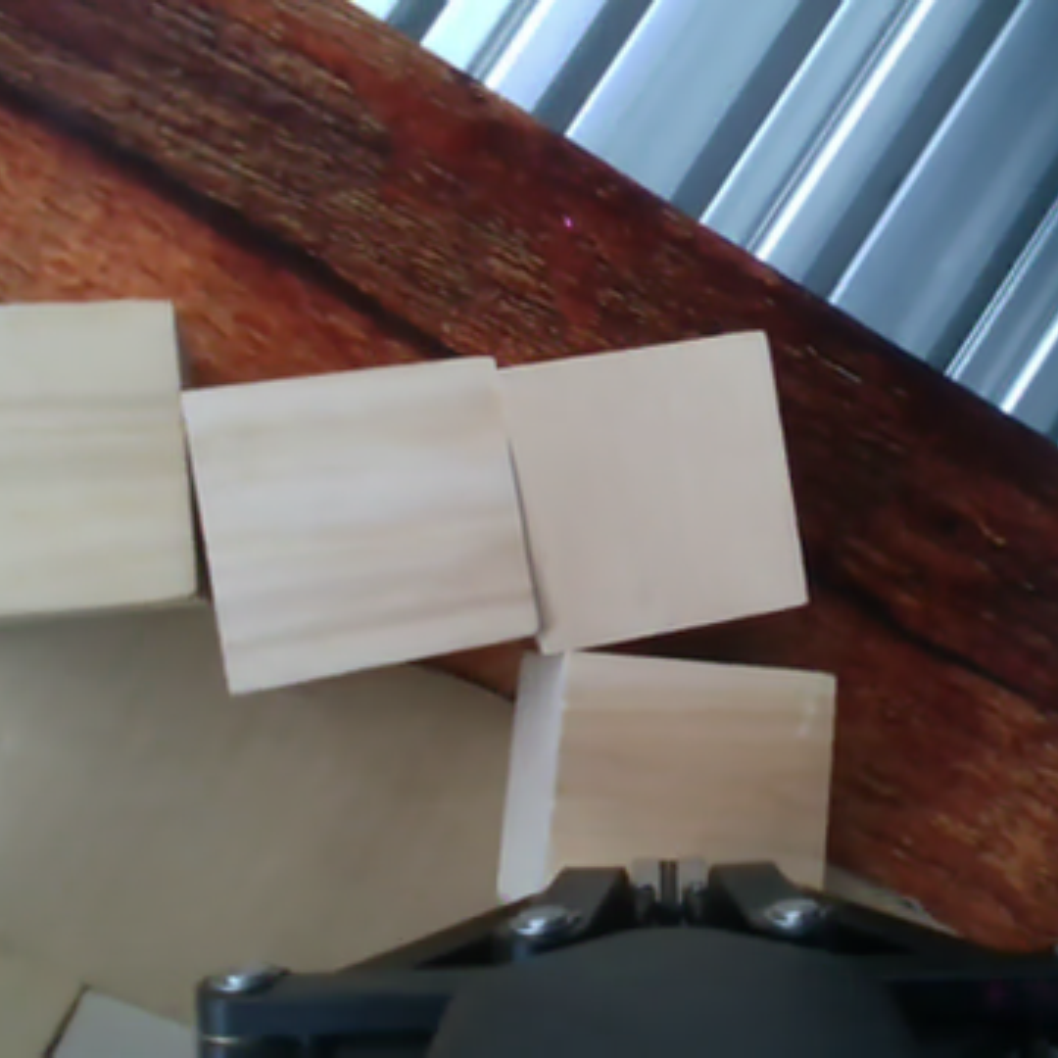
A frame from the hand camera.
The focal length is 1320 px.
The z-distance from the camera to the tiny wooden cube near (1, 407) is 24 centimetres.
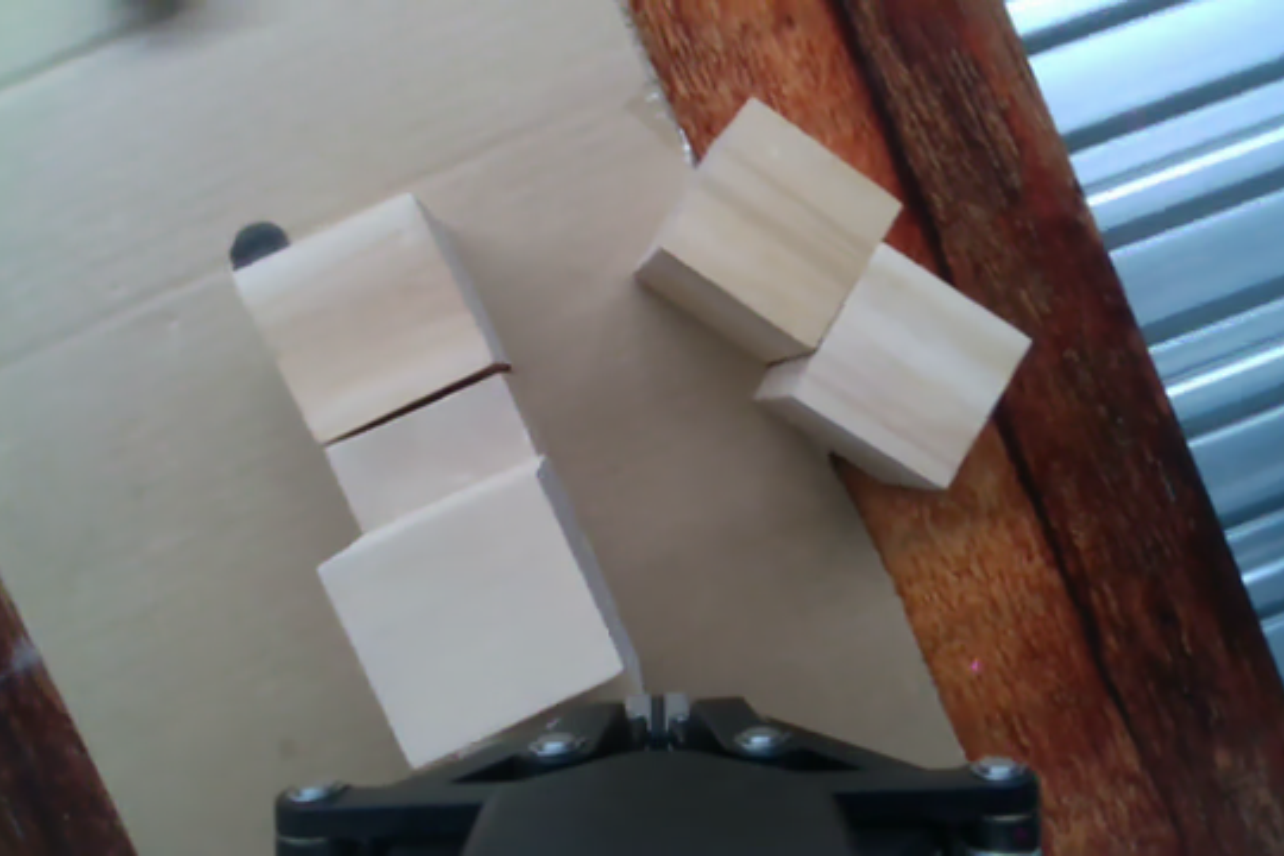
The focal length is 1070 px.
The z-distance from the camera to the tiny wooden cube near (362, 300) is 33 centimetres.
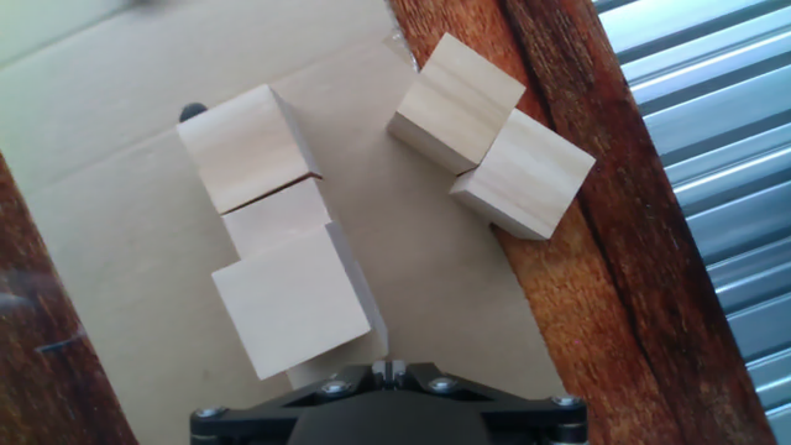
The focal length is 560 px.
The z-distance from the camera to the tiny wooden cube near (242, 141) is 33 centimetres.
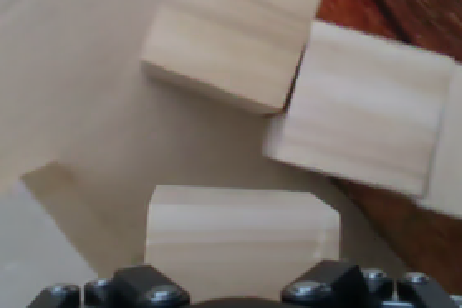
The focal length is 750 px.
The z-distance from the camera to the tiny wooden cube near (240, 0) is 30 centimetres.
